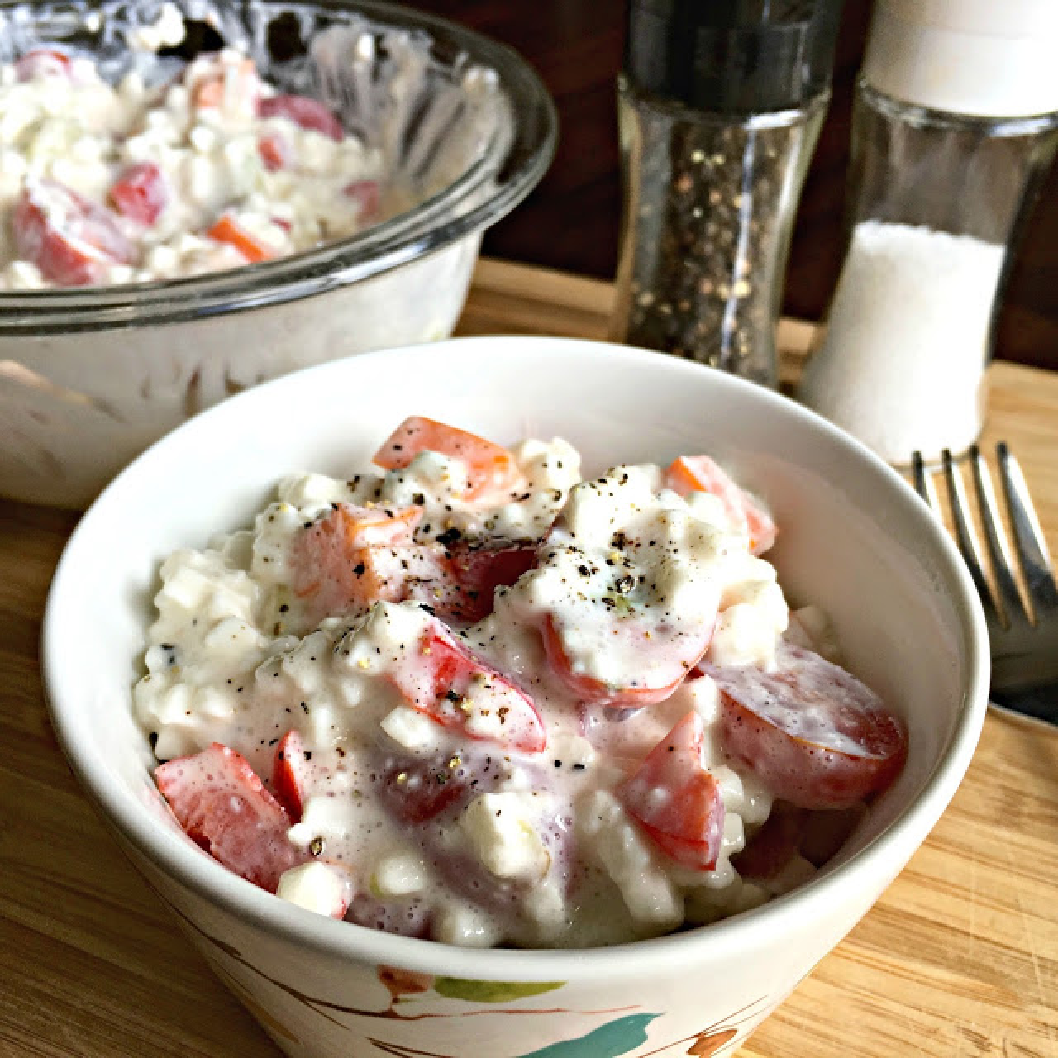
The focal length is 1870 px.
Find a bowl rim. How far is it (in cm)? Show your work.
Pixel: (595, 957)
Opposite edges: (86, 792), (986, 706)
Apparent span = √((986 − 86)² + (792 − 706)²) = 904 px
Physical span ≈ 11.1 cm
Depth = focal length × physical span / apparent span = 1870 × 11.1 / 904 = 23.0 cm
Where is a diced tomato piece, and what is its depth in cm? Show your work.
Pixel: (809, 729)
Opposite edges: (701, 667), (896, 774)
Apparent span = √((896 − 701)² + (774 − 667)²) = 222 px
Physical span ≈ 3.2 cm
Depth = focal length × physical span / apparent span = 1870 × 3.2 / 222 = 27.0 cm
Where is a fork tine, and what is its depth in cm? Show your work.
Pixel: (996, 539)
Opposite edges: (974, 445), (1014, 617)
Apparent span = √((1014 − 974)² + (617 − 445)²) = 177 px
Physical span ≈ 3.2 cm
Depth = focal length × physical span / apparent span = 1870 × 3.2 / 177 = 33.8 cm
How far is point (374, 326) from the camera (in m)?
0.355
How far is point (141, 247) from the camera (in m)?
0.375
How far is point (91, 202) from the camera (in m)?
0.379
